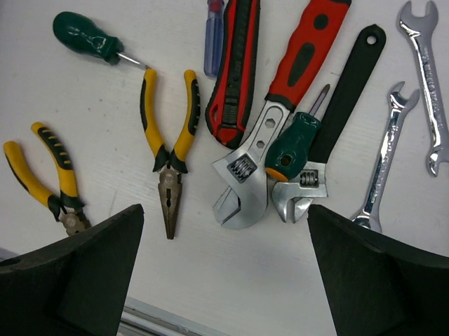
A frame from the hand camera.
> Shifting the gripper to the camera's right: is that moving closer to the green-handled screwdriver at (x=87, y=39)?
no
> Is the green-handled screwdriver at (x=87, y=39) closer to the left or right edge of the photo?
left
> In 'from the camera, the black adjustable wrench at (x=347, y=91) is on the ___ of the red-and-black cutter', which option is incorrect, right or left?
left
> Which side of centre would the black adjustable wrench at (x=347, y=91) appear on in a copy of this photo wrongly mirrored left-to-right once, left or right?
left
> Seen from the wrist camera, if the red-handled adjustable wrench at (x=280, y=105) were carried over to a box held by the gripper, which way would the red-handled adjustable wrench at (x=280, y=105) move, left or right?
left
